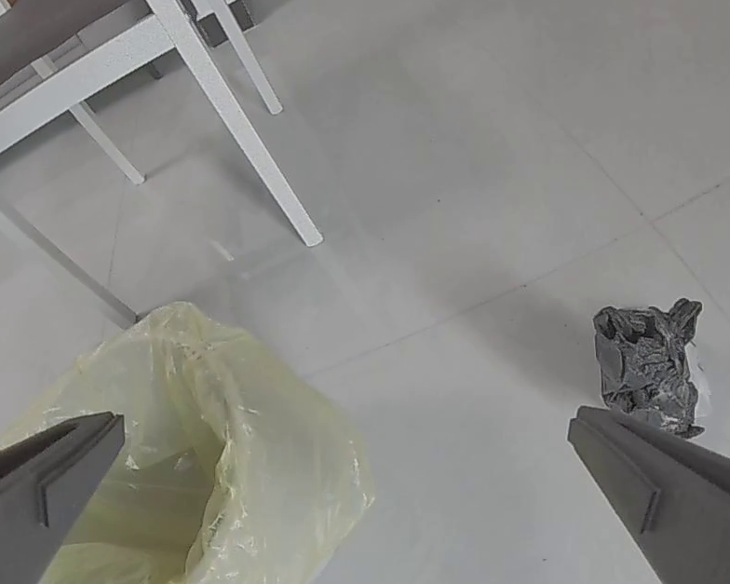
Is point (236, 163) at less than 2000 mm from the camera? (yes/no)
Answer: Yes.
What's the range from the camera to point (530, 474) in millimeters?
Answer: 466 mm.
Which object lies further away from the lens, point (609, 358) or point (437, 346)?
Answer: Point (437, 346).
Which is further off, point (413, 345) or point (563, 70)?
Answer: Point (563, 70).
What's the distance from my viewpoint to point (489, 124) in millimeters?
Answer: 718 mm.
